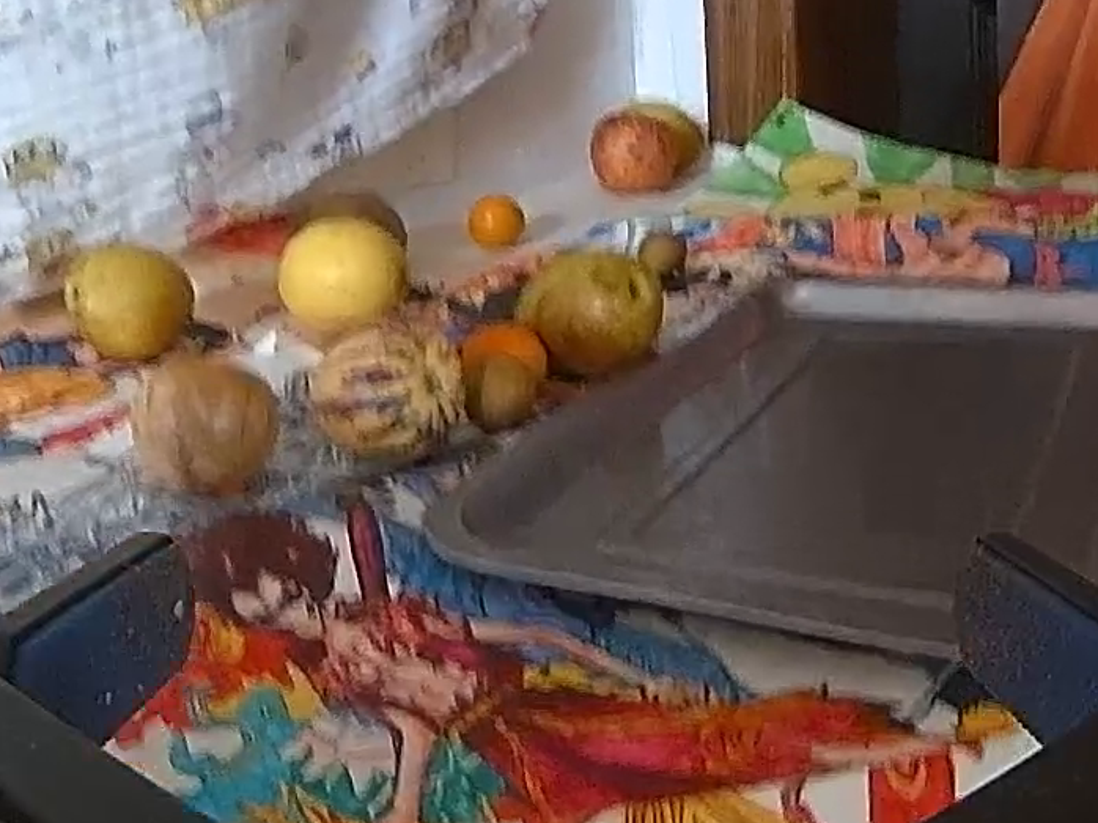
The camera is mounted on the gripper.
(1) Which word wrongly describes where the striped melon-like fruit located at (384, 384) is relative to the green pear located at (589, 310), right or left?
Solution: right
(2) The arm must reach the lemon, starting from the green pear located at (589, 310); which direction across the image is that, right or left?
Solution: left
(3) If only the left half of the picture were kept, would the striped melon-like fruit located at (384, 384) be cropped out?
Solution: no
(4) Leaving out the nearer of the striped melon-like fruit located at (384, 384) and the reddish fruit located at (641, 148) to the camera, is the reddish fruit located at (641, 148) the one left?
Solution: yes
(5) A vertical partition drawn in the image halfway between the yellow-green pear located at (129, 302) and the lemon splits the picture in two. Which part holds the lemon: right or left?
Solution: right
(6) Suppose the robot spins its wrist half a turn around the camera's viewing axis. Would the reddish fruit located at (641, 148) then appear right or left of the brown round fruit located at (203, 424)?
Solution: left
